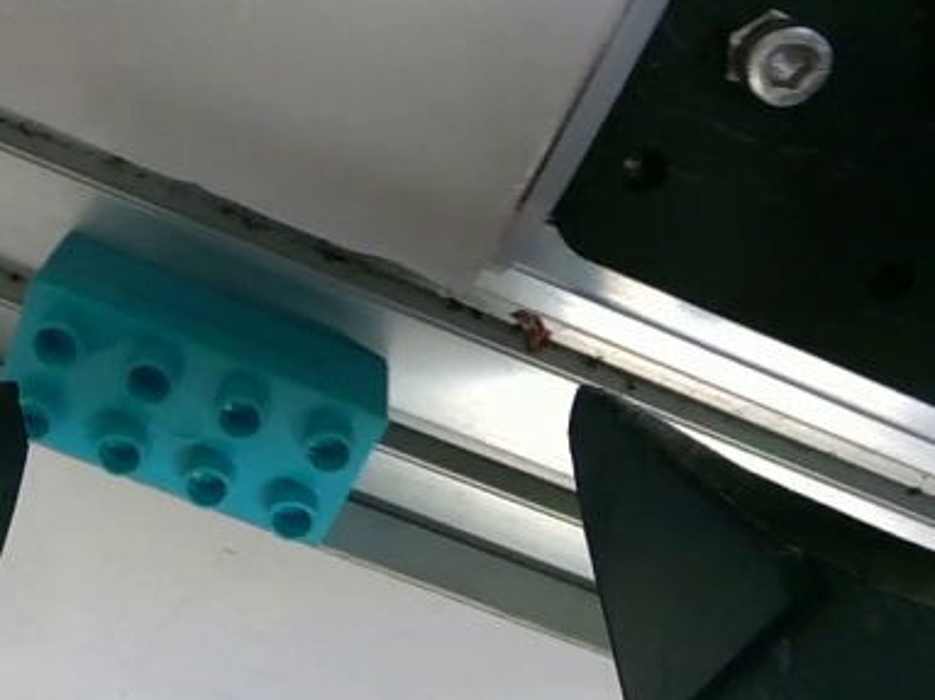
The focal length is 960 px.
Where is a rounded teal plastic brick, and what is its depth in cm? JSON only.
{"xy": [242, 408], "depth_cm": 16.0}
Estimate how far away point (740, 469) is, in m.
0.108
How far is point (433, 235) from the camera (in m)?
0.136
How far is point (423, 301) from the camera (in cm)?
17.9
